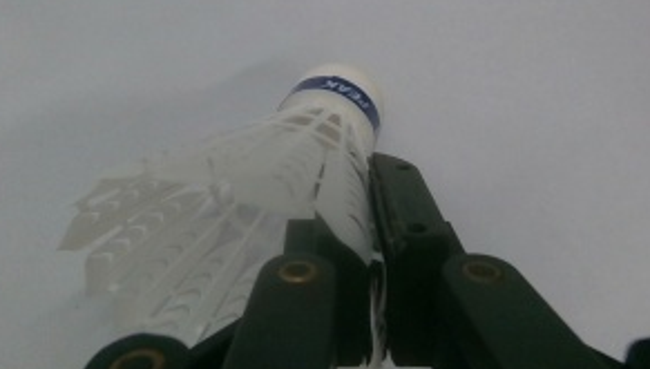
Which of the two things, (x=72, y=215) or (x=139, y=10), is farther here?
(x=139, y=10)

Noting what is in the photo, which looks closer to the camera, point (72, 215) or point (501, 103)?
point (72, 215)

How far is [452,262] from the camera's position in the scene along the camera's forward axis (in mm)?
75

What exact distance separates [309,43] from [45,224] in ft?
0.300

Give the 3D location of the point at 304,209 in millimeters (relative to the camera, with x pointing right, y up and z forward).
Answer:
(-4, -5, 97)

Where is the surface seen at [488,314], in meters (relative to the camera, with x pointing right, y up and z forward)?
(0.021, -0.017, 0.064)

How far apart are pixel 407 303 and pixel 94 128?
0.317 feet

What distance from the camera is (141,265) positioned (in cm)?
10.2

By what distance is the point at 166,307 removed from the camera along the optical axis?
0.100 metres

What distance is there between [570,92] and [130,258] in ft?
0.528

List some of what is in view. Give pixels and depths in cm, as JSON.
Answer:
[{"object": "shuttlecock", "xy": [289, 175], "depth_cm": 10.1}]

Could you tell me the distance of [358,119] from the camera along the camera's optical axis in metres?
0.111

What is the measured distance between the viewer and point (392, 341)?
8.1 centimetres

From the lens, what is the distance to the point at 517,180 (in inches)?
6.42

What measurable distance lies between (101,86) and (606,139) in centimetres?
17.2

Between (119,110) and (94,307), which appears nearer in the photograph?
(94,307)

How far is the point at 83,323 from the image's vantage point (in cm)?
11.4

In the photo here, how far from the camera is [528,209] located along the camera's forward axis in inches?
6.36
